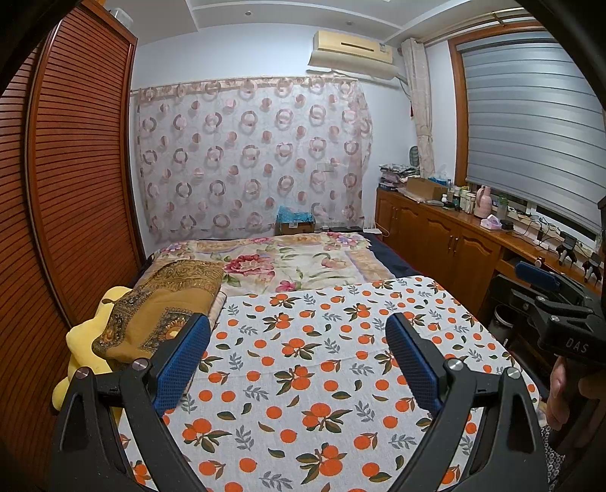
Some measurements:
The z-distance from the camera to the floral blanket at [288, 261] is 48.0 inches.
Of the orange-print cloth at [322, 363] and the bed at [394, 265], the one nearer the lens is the orange-print cloth.
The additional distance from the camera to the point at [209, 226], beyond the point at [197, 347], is 76.9 inches.
